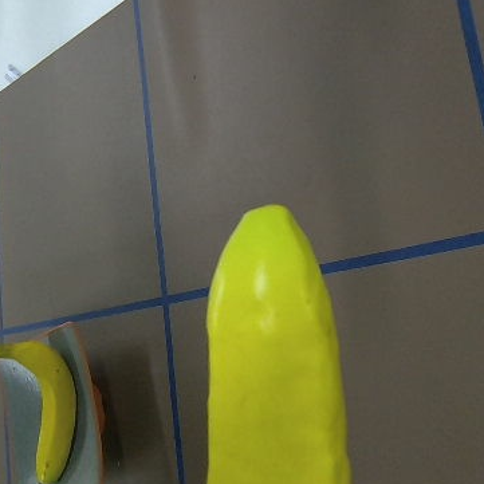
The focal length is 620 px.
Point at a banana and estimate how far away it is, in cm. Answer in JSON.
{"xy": [39, 358], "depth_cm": 76.6}
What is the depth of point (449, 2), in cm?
50.7
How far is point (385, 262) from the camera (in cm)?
53.7
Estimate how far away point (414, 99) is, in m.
0.525
